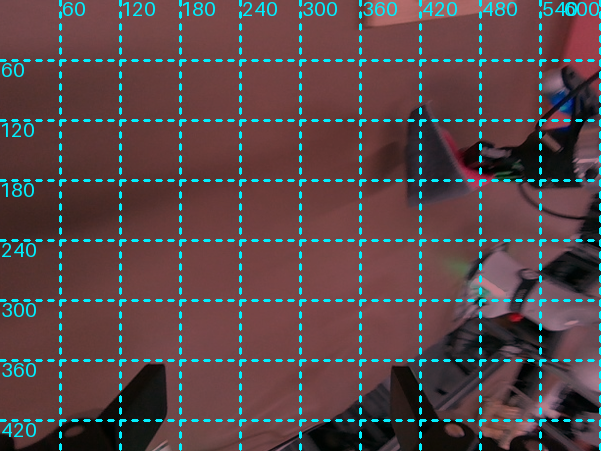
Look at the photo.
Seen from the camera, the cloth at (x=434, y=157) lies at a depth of 21.0 inches.
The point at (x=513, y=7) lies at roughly 26.9 inches from the camera.
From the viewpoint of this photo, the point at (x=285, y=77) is 19.5 inches away.
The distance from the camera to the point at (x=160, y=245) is 19.2 inches.
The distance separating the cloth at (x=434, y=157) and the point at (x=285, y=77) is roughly 9.2 inches.
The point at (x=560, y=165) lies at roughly 18.2 inches from the camera.
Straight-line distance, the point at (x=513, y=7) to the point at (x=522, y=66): 5.5 inches.
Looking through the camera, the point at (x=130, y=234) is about 18.1 inches away.
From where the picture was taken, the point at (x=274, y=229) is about 23.2 inches away.
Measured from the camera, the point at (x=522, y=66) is 30.8 inches away.
